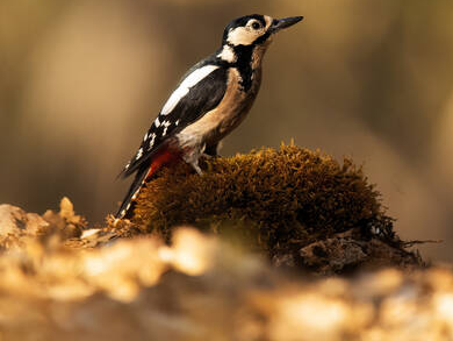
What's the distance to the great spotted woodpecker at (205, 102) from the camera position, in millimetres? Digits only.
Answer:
834
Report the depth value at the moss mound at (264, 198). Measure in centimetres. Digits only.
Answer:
72.9
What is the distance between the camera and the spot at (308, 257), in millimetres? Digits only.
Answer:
686
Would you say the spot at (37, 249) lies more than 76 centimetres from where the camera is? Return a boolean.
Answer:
False
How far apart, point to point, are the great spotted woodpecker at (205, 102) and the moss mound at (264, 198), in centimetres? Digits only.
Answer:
14.1
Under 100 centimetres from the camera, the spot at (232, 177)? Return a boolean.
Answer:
True
